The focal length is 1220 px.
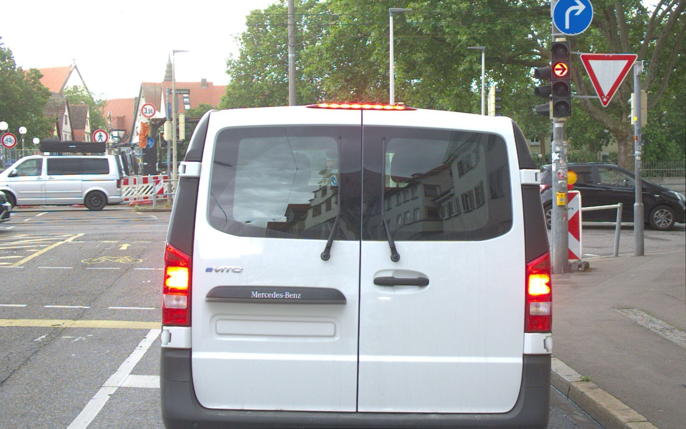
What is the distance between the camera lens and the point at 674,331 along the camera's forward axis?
470 inches

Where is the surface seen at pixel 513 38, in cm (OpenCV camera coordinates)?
(604, -597, 4285)

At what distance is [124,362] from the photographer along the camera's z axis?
389 inches

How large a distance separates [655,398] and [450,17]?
4198 centimetres

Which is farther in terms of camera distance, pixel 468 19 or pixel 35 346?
pixel 468 19

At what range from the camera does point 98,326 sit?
1190 centimetres

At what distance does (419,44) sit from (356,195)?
39.5 metres

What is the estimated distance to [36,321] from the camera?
12168mm

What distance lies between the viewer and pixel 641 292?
1507cm

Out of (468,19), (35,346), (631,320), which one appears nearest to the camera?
(35,346)

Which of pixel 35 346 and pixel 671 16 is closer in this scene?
pixel 35 346

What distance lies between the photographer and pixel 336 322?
5433 millimetres

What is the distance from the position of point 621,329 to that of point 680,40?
130 ft

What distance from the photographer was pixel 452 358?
5.50 m

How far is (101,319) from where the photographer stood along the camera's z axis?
1262 cm

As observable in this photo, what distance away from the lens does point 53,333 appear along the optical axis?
449 inches

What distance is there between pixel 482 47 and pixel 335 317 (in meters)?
37.1

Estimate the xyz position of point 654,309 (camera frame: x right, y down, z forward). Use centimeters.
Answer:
(346, 108, 1350)

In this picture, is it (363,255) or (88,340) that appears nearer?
(363,255)

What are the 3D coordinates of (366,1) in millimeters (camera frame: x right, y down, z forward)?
(933, -7554, 44721)

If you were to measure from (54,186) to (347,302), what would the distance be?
36.7 metres

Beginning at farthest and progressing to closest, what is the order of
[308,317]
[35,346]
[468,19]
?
[468,19] > [35,346] > [308,317]

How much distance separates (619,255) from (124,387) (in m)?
15.1
